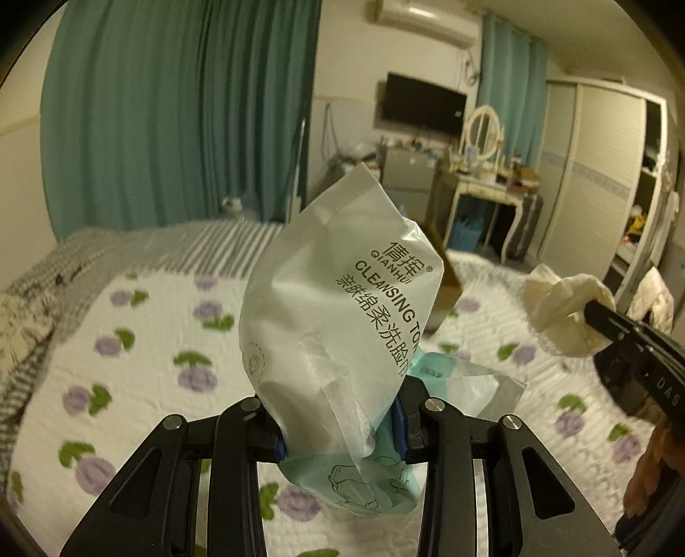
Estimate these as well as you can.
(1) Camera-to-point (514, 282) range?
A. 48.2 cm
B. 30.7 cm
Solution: A
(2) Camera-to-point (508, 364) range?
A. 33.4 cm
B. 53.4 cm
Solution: A
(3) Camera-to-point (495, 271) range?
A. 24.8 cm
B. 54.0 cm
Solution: B
